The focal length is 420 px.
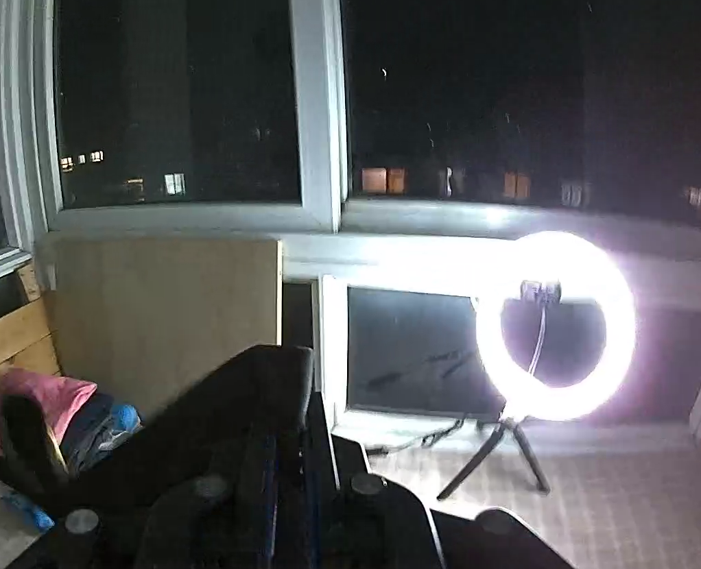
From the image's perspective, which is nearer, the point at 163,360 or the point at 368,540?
the point at 368,540

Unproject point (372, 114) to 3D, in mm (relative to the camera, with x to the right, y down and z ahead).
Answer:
(43, -282, 668)

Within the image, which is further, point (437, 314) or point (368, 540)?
point (437, 314)

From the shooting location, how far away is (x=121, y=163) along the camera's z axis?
2.465 ft

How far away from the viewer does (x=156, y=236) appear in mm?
726

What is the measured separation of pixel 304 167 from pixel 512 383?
48.4 centimetres

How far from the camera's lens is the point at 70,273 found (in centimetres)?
77.6

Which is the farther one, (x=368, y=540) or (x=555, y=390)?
(x=555, y=390)

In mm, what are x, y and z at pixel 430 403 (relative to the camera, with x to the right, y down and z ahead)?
(169, 241, 840)

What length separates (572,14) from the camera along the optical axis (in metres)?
0.552

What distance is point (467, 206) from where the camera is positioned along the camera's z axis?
26.43 inches

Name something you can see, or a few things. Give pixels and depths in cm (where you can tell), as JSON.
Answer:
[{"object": "checked mat", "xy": [597, 493], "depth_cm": 62.0}, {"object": "black garment", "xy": [87, 424], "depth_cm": 58.5}, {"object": "lit ring light", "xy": [488, 329]}]

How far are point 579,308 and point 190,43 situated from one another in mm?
828

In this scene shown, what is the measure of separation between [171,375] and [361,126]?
0.587 metres

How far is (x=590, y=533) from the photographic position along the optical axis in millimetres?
540

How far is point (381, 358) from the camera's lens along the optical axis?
0.829 metres

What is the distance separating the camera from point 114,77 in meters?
0.696

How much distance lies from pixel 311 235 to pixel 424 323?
0.271 meters
